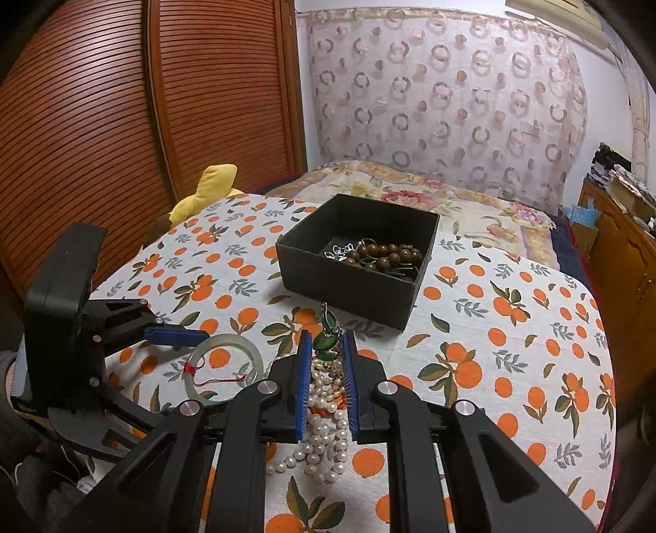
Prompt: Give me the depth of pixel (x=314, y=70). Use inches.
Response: roughly 65.6 inches

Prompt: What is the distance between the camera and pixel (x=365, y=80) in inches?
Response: roughly 61.6 inches

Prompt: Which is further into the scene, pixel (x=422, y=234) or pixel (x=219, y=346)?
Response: pixel (x=422, y=234)

